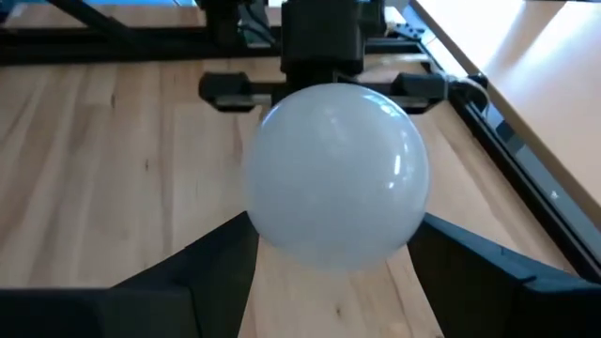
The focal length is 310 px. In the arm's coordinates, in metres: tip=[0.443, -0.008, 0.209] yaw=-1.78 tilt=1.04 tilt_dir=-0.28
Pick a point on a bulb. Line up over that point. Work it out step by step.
Bulb: pixel (333, 174)
Spot straight below the gripper: (335, 222)
Error right in the image ≈ -0.006 m
Error up in the image ≈ -0.003 m
Image right, in the arm's axes = (cos(yaw), sin(yaw)) = (cos(-1.78), sin(-1.78)) = (-0.208, -0.978)
Image up, in the arm's axes = (-sin(yaw), cos(yaw)) = (0.978, -0.208)
Move = error right × image right + error up × image up = -0.006 × (-0.208, -0.978) + (-0.003) × (0.978, -0.208) = (-0.002, 0.006) m
Target = tip + move = (0.443, -0.008) + (-0.002, 0.006) = (0.441, -0.002) m
Length of the move = √((-0.002)² + 0.006²) = 0.006 m
Already lined up (within 0.02 m)? 0.006 < 0.02, so yes
